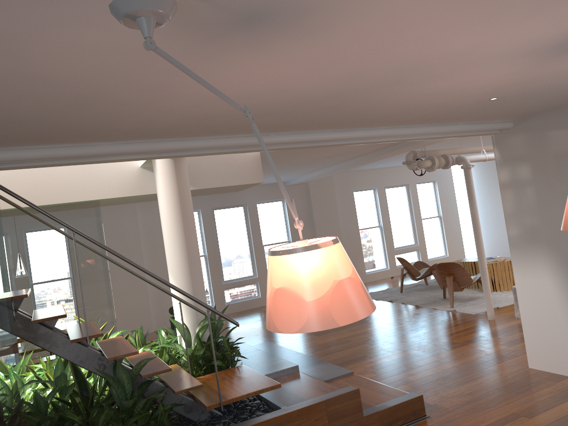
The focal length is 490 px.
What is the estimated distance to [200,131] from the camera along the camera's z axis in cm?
304

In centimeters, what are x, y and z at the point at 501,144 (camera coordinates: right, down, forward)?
(207, -65, 470)

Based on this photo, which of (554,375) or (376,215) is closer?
(554,375)

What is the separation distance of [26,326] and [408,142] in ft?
19.4

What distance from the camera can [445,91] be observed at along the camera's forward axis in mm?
2959

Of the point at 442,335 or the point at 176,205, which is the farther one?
the point at 442,335

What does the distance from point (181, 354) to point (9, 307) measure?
2033mm

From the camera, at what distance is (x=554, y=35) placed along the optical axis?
2.18m

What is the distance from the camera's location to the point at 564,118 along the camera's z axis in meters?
4.11

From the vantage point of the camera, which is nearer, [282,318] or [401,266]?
[282,318]

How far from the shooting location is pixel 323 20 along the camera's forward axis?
5.37 ft

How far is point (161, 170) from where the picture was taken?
187 inches

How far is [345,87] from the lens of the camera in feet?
8.29

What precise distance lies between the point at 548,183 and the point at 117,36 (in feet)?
13.1

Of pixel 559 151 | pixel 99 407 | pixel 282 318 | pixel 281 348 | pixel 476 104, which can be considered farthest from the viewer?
pixel 281 348

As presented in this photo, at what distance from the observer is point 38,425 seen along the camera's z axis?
3.20 m

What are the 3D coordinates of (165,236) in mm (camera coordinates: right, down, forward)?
(-1148, 223, 4769)

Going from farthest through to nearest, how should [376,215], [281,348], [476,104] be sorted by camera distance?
[376,215], [281,348], [476,104]

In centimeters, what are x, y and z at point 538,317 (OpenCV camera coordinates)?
(236, 97, 457)

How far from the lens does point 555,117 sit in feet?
13.7

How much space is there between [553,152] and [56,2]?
13.7 ft

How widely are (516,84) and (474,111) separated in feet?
2.47

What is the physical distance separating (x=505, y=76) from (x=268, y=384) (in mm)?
2639
